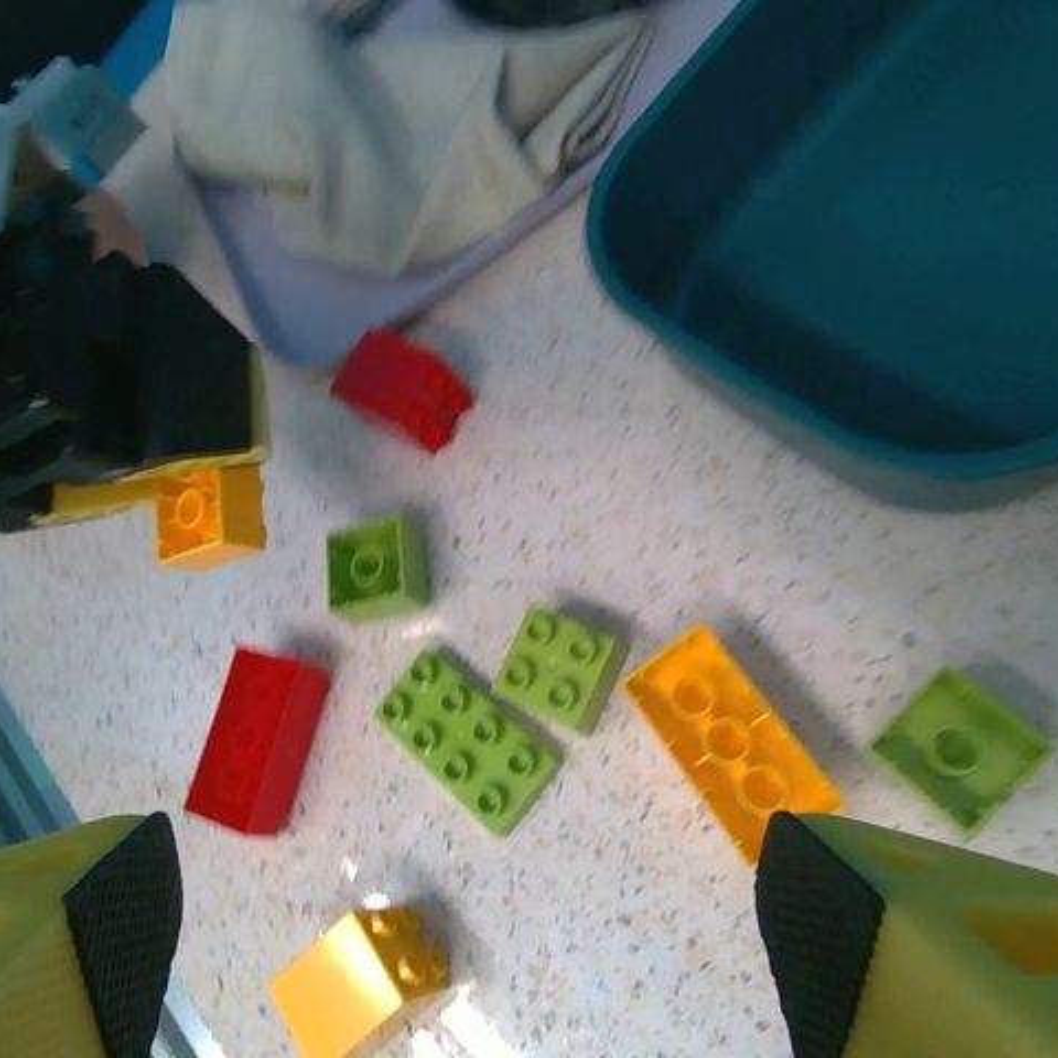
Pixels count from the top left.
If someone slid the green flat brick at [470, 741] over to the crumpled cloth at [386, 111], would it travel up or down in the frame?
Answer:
Up.
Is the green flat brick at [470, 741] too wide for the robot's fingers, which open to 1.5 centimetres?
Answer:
Yep.
